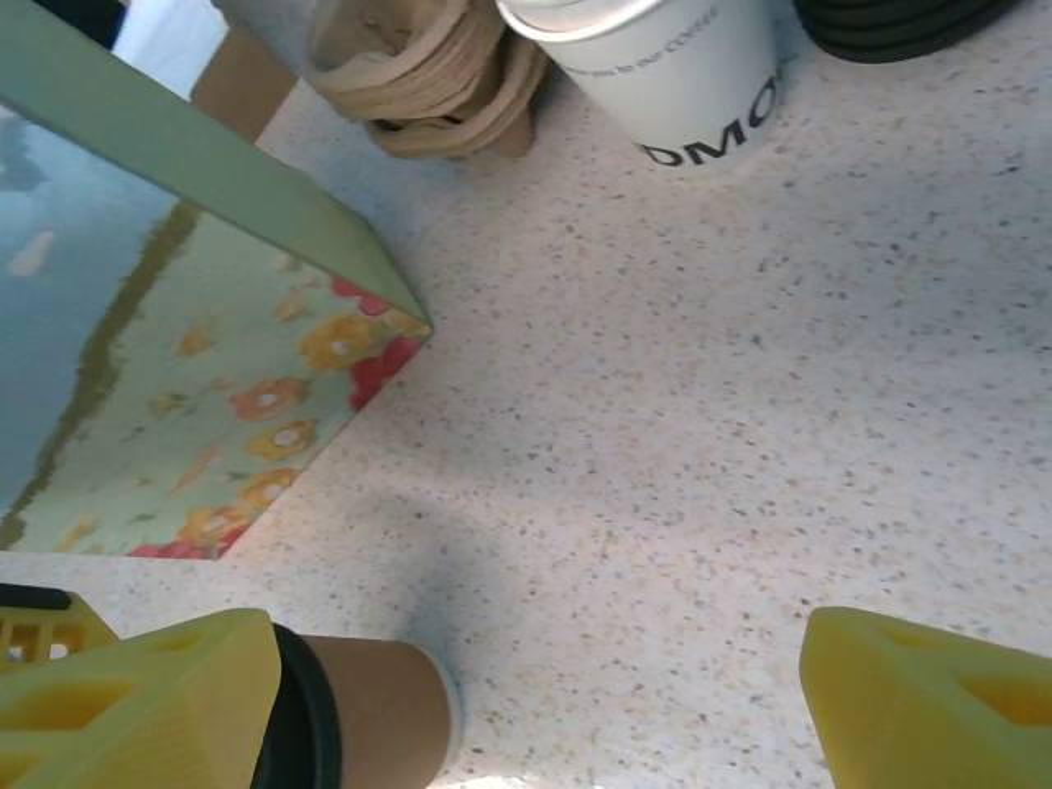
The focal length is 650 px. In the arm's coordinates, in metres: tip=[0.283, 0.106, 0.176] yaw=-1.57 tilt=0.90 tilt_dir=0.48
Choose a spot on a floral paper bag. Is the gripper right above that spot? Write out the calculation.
Floral paper bag: pixel (165, 362)
Spot straight below the gripper: (773, 619)
Error right in the picture ~ -0.215 m
Error up in the picture ~ 0.107 m
Picture right, in the arm's axes = (cos(yaw), sin(yaw)) = (cos(-1.57), sin(-1.57)) = (0.001, -1.000)
Picture up, in the arm's axes = (-sin(yaw), cos(yaw)) = (1.000, 0.001)
Move = error right * picture right + error up * picture up = -0.215 * (0.001, -1.000) + 0.107 * (1.000, 0.001) = (0.107, 0.215) m
Target = tip + move = (0.283, 0.106) + (0.107, 0.215) = (0.390, 0.321) m
Length of the move = sqrt(0.107**2 + 0.215**2) = 0.240 m
Lined up (within 0.02 m)? 0.240 >= 0.02, so no
